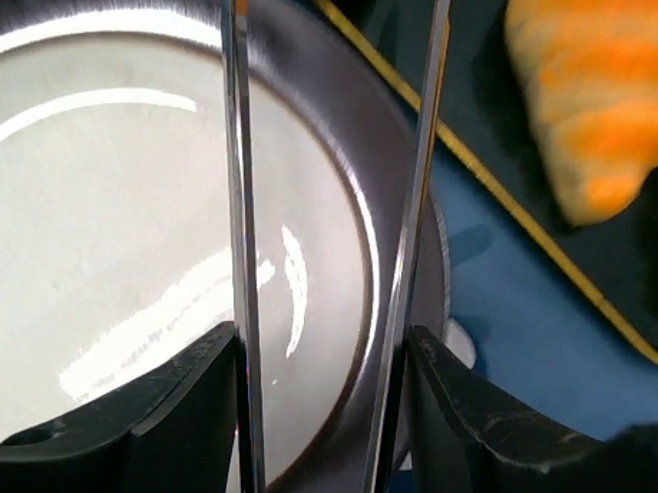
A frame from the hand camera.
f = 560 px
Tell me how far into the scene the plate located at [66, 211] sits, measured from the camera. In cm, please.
Roughly 20 centimeters.

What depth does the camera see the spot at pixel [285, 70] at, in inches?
Roughly 8 inches.

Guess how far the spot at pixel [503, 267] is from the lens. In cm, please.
Roughly 21 centimeters.

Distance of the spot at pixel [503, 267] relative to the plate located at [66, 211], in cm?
Roughly 16 centimeters.

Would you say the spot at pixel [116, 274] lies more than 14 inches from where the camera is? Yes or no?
No.

